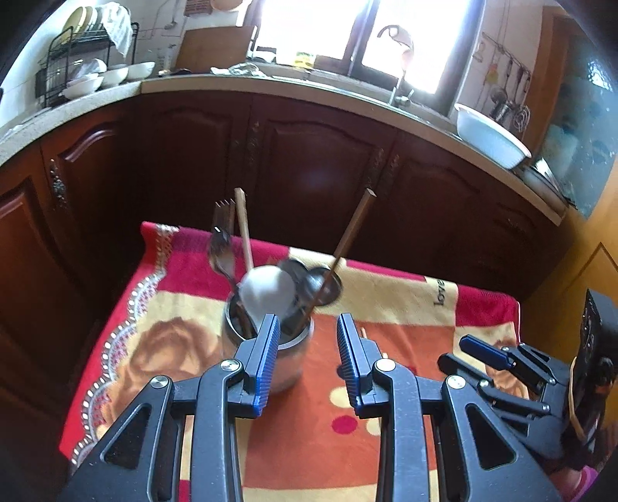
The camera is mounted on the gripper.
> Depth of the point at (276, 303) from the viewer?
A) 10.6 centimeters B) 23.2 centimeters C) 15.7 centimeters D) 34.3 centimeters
B) 23.2 centimeters
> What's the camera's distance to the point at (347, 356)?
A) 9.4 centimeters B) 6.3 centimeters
A) 9.4 centimeters
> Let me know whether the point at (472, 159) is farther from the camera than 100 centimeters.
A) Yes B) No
B) No
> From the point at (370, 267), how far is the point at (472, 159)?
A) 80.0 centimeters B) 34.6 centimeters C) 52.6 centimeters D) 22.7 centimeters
C) 52.6 centimeters
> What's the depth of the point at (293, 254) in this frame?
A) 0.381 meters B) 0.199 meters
A) 0.381 meters
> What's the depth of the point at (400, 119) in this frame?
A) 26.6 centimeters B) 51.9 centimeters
B) 51.9 centimeters
